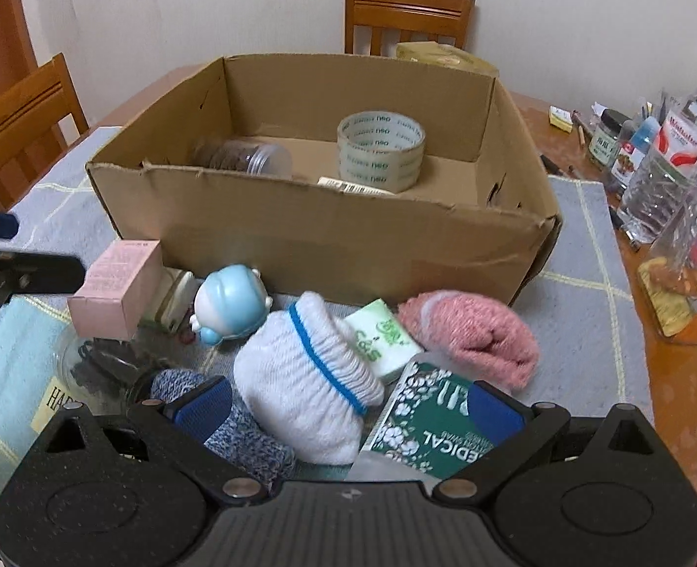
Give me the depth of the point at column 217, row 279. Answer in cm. Approximately 21.3 centimetres.
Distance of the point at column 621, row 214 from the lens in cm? Approximately 32.8 centimetres.
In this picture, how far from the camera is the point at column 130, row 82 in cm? The camera is 126.3 centimetres from the point at column 130, row 82.
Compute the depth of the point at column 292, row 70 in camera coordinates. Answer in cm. It's 32.7 centimetres away.
